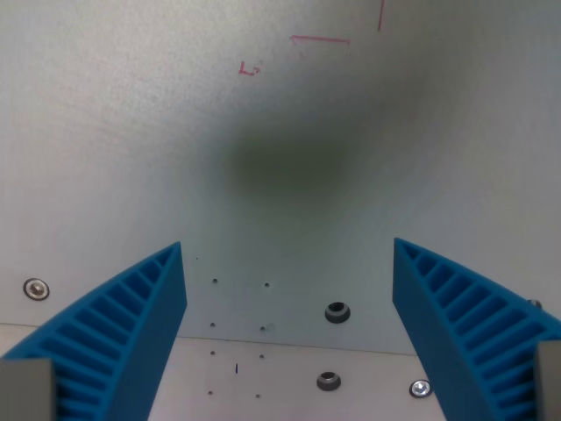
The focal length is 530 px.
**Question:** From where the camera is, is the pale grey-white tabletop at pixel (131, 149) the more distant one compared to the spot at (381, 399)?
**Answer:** No.

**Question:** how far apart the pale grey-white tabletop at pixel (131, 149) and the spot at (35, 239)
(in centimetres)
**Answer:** Measured point to point, the pale grey-white tabletop at pixel (131, 149) and the spot at (35, 239) are 9.7 cm apart.

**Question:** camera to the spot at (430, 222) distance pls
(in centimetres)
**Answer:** The camera sees the spot at (430, 222) at a depth of 35.7 cm.

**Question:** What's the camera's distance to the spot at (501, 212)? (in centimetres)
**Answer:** The depth of the spot at (501, 212) is 35.5 cm.

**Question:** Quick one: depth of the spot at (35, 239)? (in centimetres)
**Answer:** The spot at (35, 239) has a depth from the camera of 36.3 cm.

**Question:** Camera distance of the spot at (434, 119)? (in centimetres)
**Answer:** The spot at (434, 119) is at a depth of 33.0 cm.

